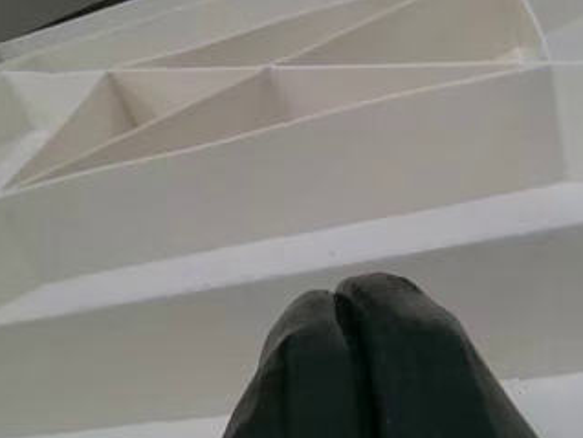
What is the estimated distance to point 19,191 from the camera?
0.18 meters

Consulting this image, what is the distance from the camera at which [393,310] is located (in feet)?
0.26

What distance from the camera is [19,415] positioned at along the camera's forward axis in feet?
0.46

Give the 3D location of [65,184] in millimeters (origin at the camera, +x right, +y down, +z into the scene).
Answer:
(-54, -8, 175)

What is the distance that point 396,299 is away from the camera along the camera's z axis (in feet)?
0.27

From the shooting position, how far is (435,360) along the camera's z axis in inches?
2.78

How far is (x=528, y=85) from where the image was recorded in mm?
147

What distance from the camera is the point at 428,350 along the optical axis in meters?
0.07

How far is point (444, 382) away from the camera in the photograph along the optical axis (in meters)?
0.07

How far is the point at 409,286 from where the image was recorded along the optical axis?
8.7 cm
